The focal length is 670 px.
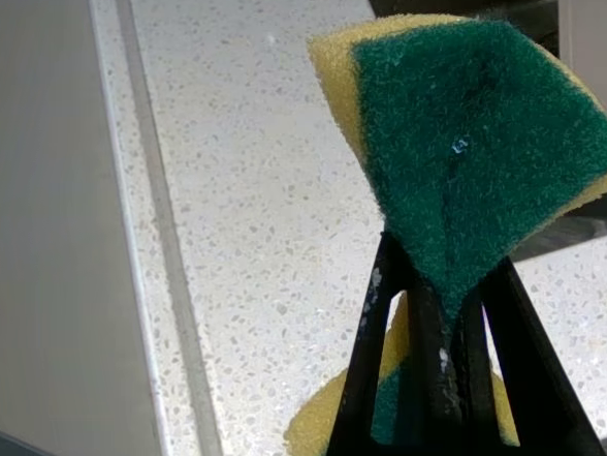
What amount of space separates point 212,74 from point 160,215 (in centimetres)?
10.9

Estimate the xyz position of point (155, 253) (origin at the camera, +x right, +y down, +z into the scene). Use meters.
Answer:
(-0.077, 0.014, 0.366)

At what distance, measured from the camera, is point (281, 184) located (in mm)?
389

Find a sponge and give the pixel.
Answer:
(467,145)

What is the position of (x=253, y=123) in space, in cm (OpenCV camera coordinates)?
(-2.9, -6.2, 41.4)

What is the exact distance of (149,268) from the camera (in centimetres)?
36.2

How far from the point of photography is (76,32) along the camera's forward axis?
1.383 feet

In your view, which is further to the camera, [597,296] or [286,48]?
[286,48]

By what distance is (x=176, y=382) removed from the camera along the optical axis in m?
0.325

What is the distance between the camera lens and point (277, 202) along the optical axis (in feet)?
1.254

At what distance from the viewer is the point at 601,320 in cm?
31.8

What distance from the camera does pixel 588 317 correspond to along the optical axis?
319mm

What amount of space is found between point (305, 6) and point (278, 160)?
0.129 m

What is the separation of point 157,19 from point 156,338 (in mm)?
236

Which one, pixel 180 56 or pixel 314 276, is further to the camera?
pixel 180 56

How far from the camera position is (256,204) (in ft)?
1.259
